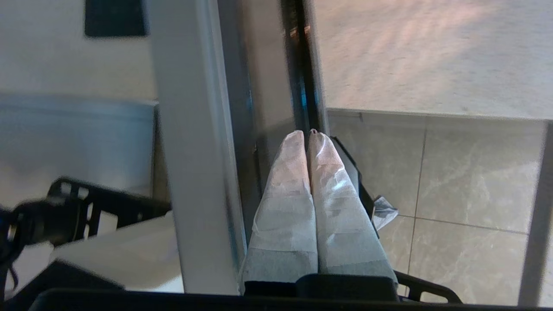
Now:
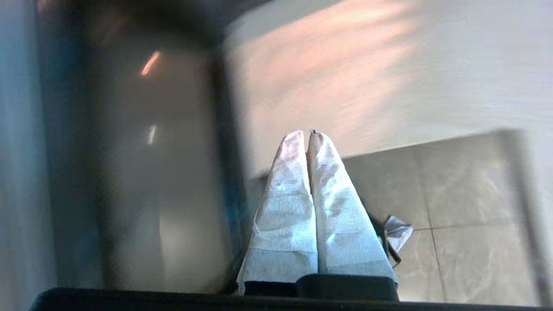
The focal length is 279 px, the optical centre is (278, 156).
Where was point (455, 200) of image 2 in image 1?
[446, 196]
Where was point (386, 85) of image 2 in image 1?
[446, 45]
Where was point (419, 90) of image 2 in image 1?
[477, 59]
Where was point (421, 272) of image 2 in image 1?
[393, 254]
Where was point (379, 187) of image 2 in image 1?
[378, 166]
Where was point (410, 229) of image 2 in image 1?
[395, 213]
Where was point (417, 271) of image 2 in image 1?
[389, 253]
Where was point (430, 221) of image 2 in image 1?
[416, 210]
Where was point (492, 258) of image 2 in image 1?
[461, 258]
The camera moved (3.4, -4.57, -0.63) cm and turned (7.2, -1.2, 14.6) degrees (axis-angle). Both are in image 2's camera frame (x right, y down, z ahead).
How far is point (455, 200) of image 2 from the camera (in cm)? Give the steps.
Same point in image 1: (446, 196)
Lens distortion: small
With the camera's turn undone = (446, 196) rotated by (-7.2, 1.2, -14.6) degrees = (466, 187)
Parallax in y = 187 - 200 = -13 px
Pixels from centre = 187 - 156 = 31 px
Depth = (focal length * move down - pixels from centre * move ahead) / parallax = (279 * (-4.57) - 31 * (-0.63)) / (-13) = (-1275.03 - (-19.53)) / (-13) = -1255.5 / (-13) = 96.6 cm
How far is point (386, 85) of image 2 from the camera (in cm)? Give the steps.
Same point in image 1: (446, 45)
Lens distortion: small
With the camera's turn undone = (446, 45) rotated by (-7.2, 1.2, -14.6) degrees = (417, 45)
Parallax in y = 45 - 85 = -40 px
Pixels from centre = 45 - 156 = -111 px
Depth = (focal length * move down - pixels from centre * move ahead) / parallax = (279 * (-4.57) - (-111) * (-0.63)) / (-40) = (-1275.03 - 69.93) / (-40) = -1344.96 / (-40) = 33.6 cm
